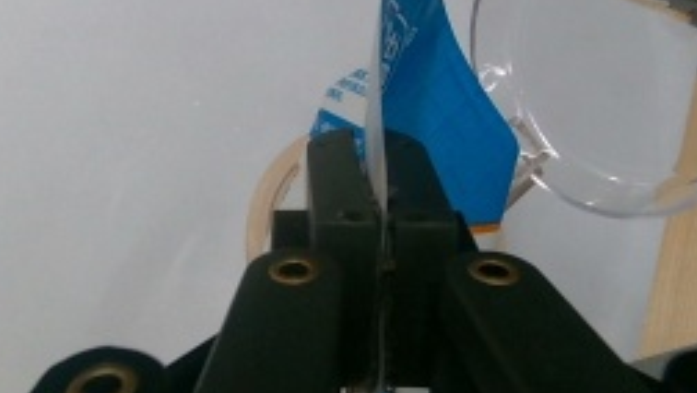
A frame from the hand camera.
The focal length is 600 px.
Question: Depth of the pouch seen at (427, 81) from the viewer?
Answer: Close to 135 millimeters.

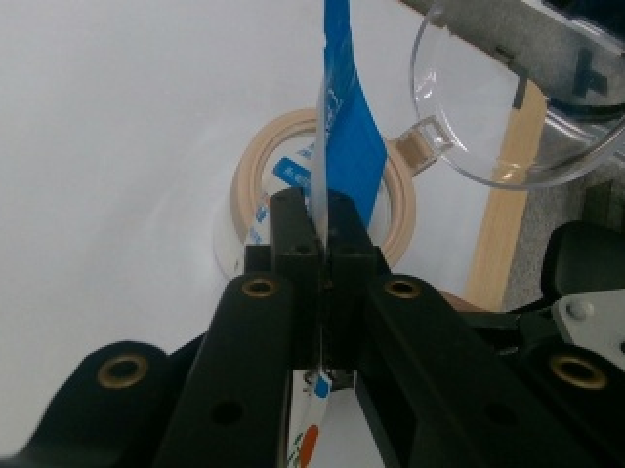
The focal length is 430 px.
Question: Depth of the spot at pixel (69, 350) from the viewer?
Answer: Close to 212 millimeters.

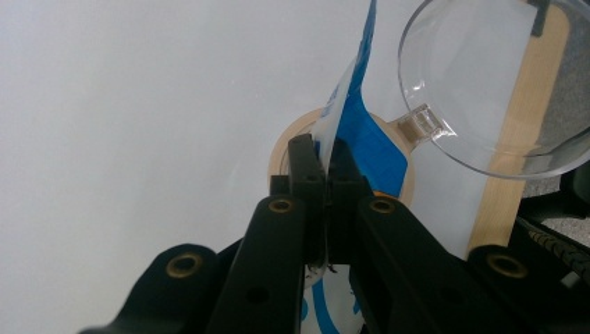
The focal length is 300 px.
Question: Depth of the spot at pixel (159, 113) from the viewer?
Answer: Close to 258 millimeters.

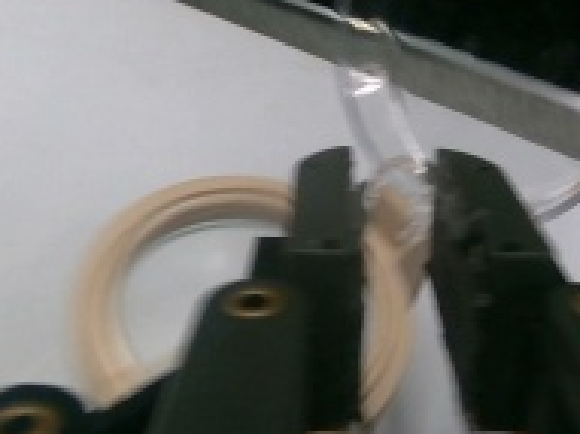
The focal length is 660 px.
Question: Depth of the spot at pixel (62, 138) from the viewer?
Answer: Close to 308 millimeters.

